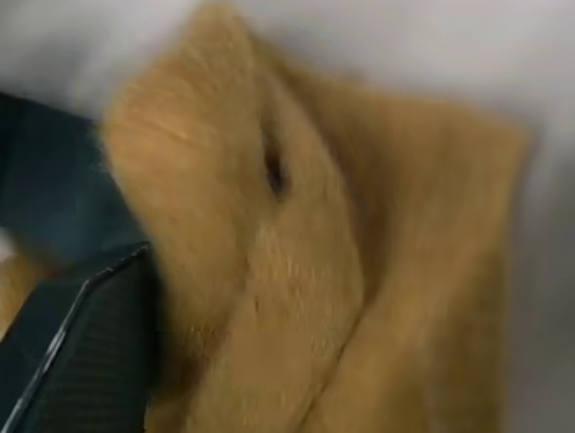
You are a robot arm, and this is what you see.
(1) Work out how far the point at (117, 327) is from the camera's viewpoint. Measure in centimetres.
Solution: It's 7.8 centimetres away.
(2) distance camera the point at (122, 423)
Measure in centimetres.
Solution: Looks like 7.8 centimetres.
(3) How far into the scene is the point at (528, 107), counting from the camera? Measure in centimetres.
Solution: The depth is 11.8 centimetres.
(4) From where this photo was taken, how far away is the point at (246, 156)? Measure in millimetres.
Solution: Depth: 88 millimetres.
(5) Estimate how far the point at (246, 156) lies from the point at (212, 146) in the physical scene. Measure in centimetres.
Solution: roughly 0.5 centimetres
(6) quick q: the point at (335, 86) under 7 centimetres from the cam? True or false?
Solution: false
